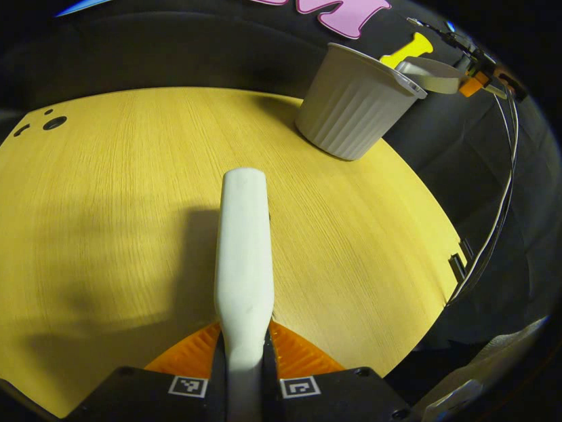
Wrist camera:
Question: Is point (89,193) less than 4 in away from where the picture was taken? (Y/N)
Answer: N

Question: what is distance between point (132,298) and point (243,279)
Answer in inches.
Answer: It's about 4.4 in.

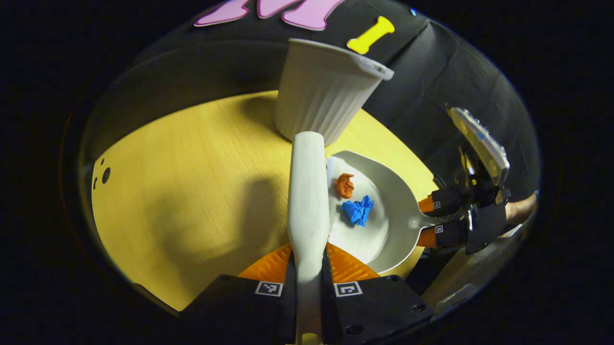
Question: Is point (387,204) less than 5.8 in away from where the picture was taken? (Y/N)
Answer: N

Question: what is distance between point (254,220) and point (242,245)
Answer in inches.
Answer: It's about 2.0 in.

